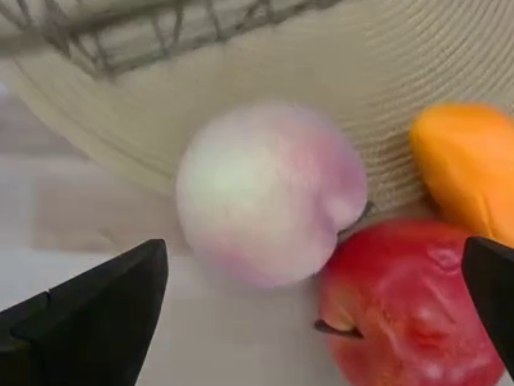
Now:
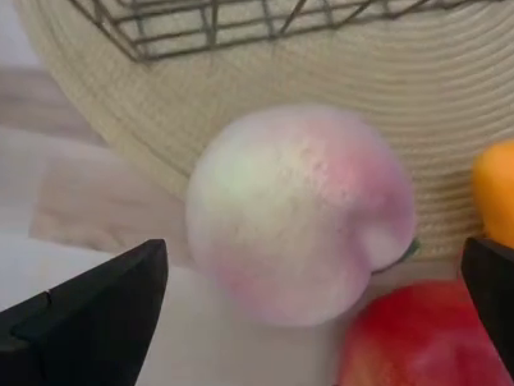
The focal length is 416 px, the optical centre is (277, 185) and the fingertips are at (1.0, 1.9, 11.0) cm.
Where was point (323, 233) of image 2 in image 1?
[296, 211]
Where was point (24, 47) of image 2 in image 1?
out of view
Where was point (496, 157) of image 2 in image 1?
[428, 123]
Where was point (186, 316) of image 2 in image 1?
[187, 294]
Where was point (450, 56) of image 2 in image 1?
[380, 34]
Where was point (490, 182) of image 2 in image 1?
[424, 142]
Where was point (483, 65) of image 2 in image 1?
[409, 38]
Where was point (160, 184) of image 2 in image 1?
[145, 187]
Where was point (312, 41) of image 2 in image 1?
[257, 37]
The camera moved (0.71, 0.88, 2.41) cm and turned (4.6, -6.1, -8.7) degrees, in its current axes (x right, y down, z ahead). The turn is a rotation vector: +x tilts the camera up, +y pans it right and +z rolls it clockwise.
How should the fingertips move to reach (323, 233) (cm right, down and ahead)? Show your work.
In image 1: (296, 211)
Lens distortion: small
With the camera's turn undone = (296, 211) rotated by (-4.6, 6.1, 8.7) degrees = (334, 251)
Shift in y = 251 - 233 = 18 px
Pixels from centre = 251 - 185 = 66 px
Depth = (focal length * move down - pixels from centre * move ahead) / shift = (416 * 0.88 - 66 * 2.41) / 18 = (366.08 - 159.06) / 18 = 207.02 / 18 = 11.5 cm
Right of the camera = (x - centre x) * depth / focal length = (323 - 277) * 11.5 / 416 = 1.3 cm
Down from the camera = (y - centre y) * depth / focal length = (233 - 185) * 11.5 / 416 = 1.3 cm
Offset = (right, down, depth) - fingertips = (1.3, 1.3, 11.5) - (1.0, 1.9, 11.0) = (0.3, -0.6, 0.5) cm
Between the fingers? maybe
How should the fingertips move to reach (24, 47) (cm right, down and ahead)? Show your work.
In image 1: out of view, so can't triangulate
Depth ~ 17.6 cm
Right of the camera = (x - centre x) * depth / focal length = (24 - 277) * 17.6 / 416 = -10.7 cm
Down from the camera = (y - centre y) * depth / focal length = (47 - 185) * 17.6 / 416 = -5.8 cm
Offset = (right, down, depth) - fingertips = (-10.7, -5.8, 17.6) - (1.0, 1.9, 11.0) = (-11.7, -7.7, 6.6) cm
Between the fingers? no
